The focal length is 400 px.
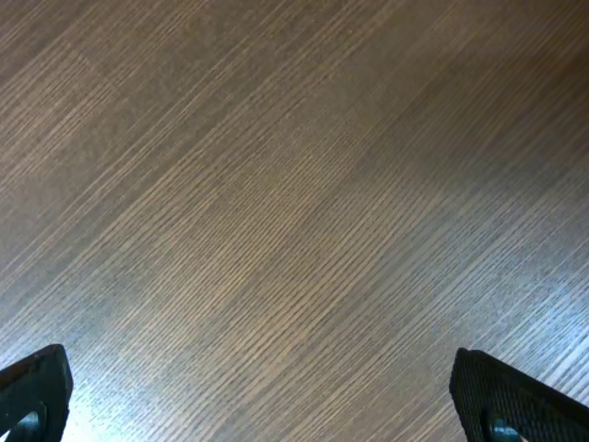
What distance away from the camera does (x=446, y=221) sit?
0.254 meters

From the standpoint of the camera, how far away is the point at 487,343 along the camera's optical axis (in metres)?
0.251

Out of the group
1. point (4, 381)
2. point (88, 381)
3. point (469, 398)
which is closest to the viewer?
point (4, 381)

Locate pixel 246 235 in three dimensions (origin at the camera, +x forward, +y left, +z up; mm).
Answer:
(251, 31, -9)

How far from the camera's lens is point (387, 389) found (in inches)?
9.77

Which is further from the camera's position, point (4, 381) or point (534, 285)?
point (534, 285)

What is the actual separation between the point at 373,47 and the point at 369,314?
0.170 metres

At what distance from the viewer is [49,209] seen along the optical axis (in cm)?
25.0

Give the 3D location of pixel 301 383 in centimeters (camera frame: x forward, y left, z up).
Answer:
(24.7, -0.4, -10.1)

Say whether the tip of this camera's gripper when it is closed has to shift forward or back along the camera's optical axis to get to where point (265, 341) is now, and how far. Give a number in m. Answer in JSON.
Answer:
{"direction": "forward", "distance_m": 0.154}

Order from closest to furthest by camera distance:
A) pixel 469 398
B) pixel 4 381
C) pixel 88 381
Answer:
pixel 4 381, pixel 469 398, pixel 88 381

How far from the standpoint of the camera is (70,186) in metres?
0.251

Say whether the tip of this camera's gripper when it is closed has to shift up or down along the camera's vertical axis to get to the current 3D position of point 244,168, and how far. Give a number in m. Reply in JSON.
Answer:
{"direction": "up", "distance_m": 0.068}

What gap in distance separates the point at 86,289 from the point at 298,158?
16.0 centimetres

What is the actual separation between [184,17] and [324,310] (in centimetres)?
21.1

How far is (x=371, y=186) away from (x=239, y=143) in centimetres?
8.8

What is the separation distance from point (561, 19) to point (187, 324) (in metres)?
0.308

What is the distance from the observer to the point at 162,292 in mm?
249

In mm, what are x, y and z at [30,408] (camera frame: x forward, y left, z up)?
(75, 52, -37)

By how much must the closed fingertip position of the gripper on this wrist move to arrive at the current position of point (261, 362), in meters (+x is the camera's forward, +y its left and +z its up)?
(0.153, 0.015, -0.054)

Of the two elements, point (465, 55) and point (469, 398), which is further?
point (465, 55)

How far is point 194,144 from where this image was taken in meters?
0.254

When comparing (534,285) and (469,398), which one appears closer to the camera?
(469,398)

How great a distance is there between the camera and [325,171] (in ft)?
0.833

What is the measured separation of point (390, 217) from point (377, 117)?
6.5cm

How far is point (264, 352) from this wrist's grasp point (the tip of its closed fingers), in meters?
0.161

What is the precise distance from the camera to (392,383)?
0.248 m
